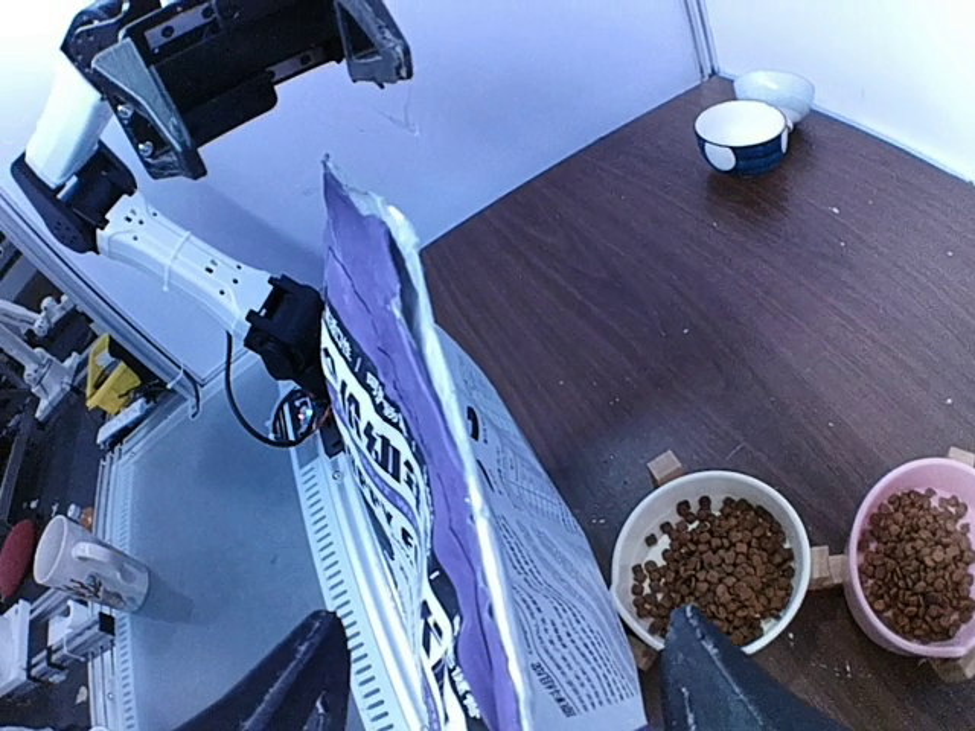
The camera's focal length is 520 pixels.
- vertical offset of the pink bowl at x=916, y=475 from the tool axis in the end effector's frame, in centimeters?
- Move the gripper 8.6 cm down.
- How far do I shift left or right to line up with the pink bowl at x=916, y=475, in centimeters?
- Best guess: 27.8 cm to the right.
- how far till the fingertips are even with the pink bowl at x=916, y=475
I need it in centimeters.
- Approx. 14.6 cm.
